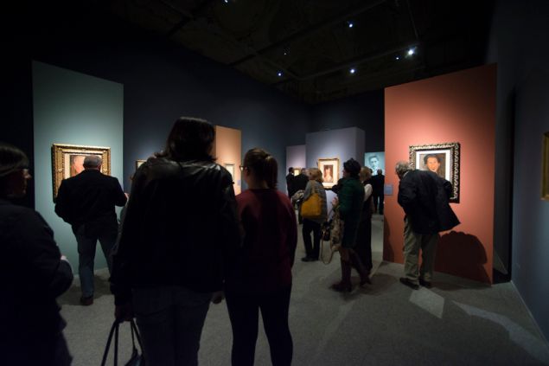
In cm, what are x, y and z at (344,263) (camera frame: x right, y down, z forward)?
(104, 119, 373)

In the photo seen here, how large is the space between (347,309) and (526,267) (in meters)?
2.52

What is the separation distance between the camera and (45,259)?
1.15 metres

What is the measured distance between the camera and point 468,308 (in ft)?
11.0

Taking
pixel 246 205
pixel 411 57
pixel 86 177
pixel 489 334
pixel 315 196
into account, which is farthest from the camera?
pixel 411 57

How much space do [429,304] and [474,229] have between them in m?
1.77

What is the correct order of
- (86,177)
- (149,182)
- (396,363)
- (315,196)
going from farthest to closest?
(315,196)
(86,177)
(396,363)
(149,182)

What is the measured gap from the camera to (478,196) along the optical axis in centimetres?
430

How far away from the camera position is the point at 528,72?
346 centimetres

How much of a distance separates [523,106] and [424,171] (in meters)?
1.62

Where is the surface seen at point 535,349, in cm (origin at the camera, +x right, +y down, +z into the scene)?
(265, 169, 255)

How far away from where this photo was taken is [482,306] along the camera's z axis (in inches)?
134

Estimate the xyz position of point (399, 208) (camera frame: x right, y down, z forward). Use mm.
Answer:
(2497, 517, 5004)

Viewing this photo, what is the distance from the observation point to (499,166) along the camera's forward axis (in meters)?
4.95

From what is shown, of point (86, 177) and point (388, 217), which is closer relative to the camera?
point (86, 177)

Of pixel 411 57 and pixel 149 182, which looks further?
pixel 411 57

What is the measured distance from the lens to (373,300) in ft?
11.7

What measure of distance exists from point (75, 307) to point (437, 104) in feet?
21.7

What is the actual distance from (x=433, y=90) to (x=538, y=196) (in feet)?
8.15

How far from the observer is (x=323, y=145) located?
8875mm

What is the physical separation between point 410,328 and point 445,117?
143 inches

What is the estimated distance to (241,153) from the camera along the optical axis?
9336mm

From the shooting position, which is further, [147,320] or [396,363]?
[396,363]
